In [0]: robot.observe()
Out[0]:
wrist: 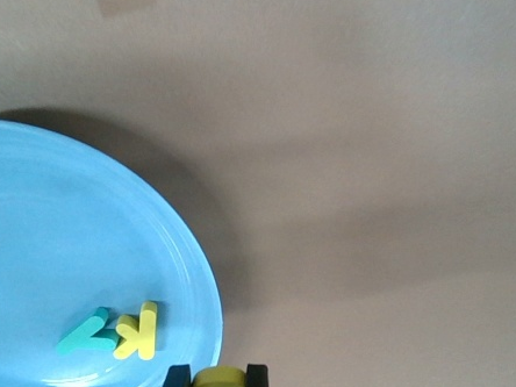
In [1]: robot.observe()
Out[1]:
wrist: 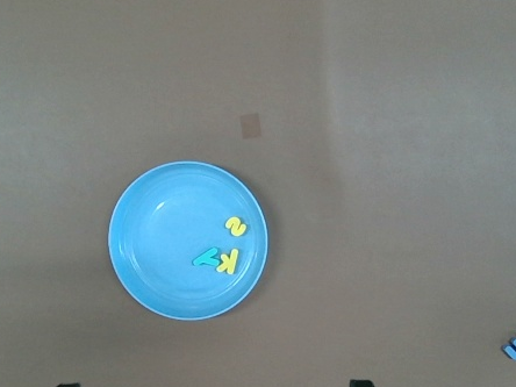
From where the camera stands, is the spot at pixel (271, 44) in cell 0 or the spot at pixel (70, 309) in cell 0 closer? The spot at pixel (271, 44) in cell 0.
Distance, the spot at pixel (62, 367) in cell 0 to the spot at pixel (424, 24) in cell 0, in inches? Around 9.9 inches.
